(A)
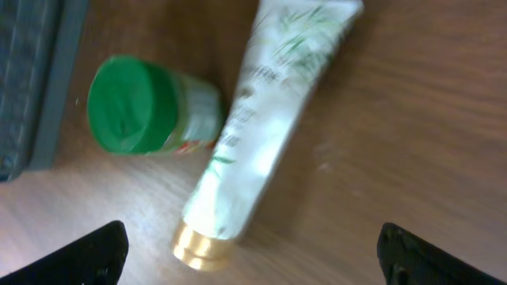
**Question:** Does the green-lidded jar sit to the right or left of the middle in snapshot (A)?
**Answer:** left

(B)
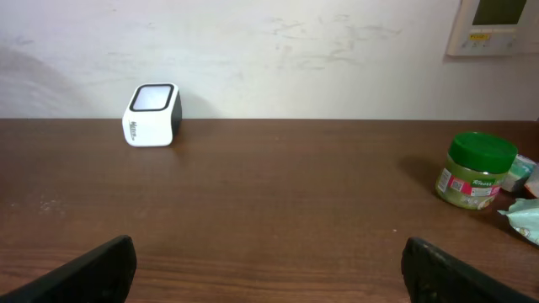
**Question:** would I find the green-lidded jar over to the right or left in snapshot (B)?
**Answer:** right

